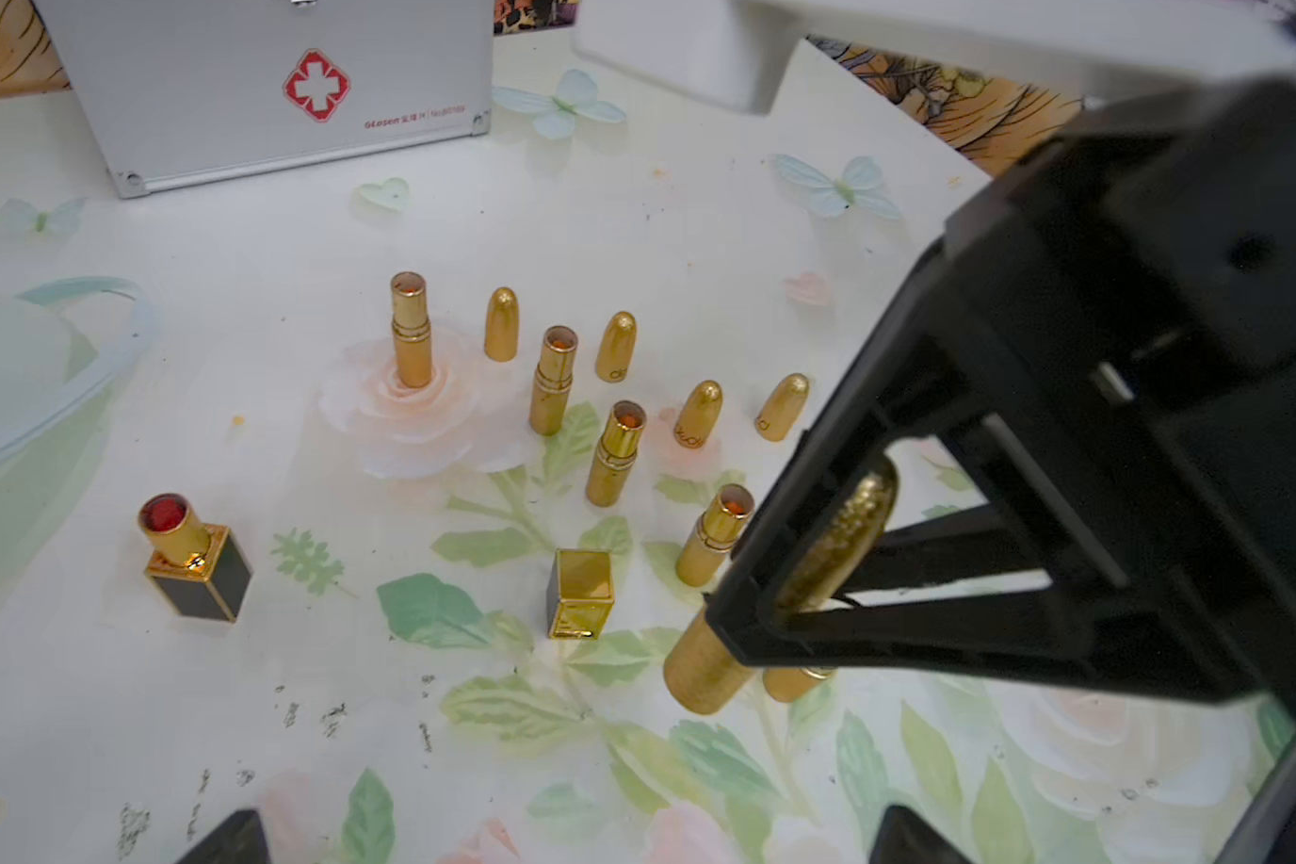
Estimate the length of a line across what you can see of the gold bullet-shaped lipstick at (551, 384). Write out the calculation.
True size ≈ 5.9 cm
Edges: (542, 434), (563, 326)
Size in pixels = √((563 - 542)² + (434 - 326)²) = 110 px
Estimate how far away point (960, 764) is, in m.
0.285
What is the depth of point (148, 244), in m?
0.377
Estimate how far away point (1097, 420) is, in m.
0.081
